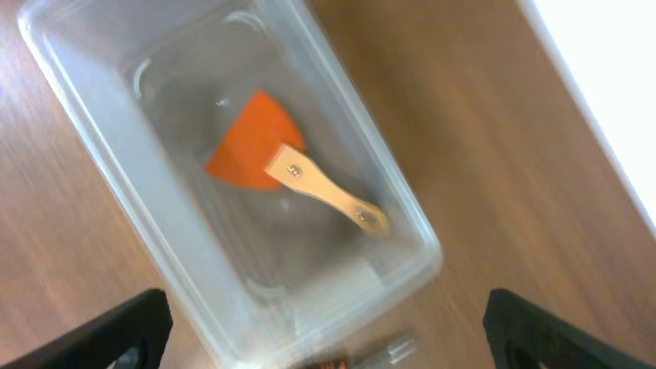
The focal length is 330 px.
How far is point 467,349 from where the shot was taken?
353 mm

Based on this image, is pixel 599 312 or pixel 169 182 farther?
pixel 599 312

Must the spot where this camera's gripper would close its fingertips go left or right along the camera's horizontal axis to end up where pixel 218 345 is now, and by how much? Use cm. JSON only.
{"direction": "left", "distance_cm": 7.9}

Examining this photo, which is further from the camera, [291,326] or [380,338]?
[380,338]

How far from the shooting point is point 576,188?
0.365 m

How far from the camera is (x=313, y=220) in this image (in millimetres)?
346

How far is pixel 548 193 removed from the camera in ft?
1.190

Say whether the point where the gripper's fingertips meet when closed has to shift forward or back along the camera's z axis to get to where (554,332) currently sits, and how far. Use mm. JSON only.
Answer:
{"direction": "back", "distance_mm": 27}

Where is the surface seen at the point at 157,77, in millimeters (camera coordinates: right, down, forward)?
(-173, -109, 341)

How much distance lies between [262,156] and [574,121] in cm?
34.4

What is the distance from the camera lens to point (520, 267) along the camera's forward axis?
35.9 centimetres

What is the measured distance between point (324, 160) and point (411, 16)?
183 mm

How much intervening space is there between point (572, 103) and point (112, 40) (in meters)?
0.477

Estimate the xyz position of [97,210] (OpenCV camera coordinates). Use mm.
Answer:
(-230, 28, 334)

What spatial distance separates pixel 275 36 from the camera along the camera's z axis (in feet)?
1.139

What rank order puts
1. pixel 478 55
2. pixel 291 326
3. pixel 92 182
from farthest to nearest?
pixel 478 55 > pixel 92 182 > pixel 291 326

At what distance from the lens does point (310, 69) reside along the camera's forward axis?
0.348 m

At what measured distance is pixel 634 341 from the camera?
364mm

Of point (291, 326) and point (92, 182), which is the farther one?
point (92, 182)

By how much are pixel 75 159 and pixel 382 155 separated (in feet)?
1.011

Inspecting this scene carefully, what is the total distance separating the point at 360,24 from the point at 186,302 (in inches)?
12.40

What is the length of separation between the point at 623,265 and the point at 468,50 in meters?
0.294

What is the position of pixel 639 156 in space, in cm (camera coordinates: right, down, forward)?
(32.5, -2.8, 34.1)

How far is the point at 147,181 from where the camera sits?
11.08 inches

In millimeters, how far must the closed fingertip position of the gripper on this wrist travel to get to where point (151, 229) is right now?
200

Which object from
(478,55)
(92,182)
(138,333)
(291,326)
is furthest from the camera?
(478,55)

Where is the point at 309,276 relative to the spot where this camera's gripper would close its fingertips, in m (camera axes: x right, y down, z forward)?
(-0.016, 0.061, 0.249)
